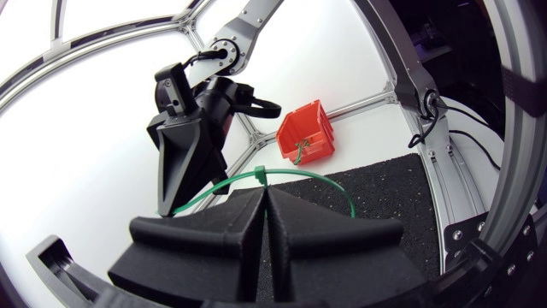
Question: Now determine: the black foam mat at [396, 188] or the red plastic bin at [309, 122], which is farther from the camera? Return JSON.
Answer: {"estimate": "red plastic bin"}

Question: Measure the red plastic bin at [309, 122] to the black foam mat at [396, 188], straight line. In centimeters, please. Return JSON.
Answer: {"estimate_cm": 46.3}

